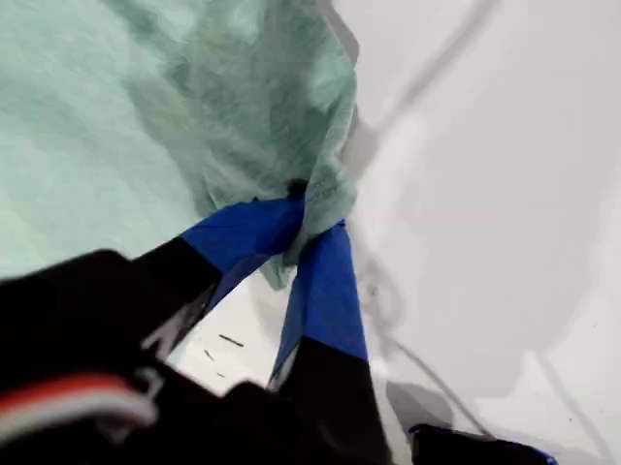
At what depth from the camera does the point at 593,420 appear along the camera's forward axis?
246 millimetres

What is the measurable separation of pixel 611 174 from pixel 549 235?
0.109 ft

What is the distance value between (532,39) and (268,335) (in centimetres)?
20.1

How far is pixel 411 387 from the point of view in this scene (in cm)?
27.0

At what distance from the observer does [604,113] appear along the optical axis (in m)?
0.170

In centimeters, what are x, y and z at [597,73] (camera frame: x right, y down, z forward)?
(9.9, -5.5, 16.4)

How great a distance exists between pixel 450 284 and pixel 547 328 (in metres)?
0.049

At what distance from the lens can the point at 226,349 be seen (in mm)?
299

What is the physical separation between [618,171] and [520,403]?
0.136 meters

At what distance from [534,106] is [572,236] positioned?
2.35 inches

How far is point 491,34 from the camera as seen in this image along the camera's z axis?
0.167 meters

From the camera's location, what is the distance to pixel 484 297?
0.742ft

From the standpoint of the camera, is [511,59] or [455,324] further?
[455,324]

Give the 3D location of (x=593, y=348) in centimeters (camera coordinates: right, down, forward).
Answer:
(13.3, 5.4, 22.4)

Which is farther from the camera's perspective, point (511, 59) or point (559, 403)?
point (559, 403)

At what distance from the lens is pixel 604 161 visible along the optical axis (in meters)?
0.179

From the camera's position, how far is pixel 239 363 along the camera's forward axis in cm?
30.3

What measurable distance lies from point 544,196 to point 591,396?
116 millimetres

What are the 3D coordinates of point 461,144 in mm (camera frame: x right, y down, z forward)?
(61, -35, 190)

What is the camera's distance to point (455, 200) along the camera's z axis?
0.669 ft
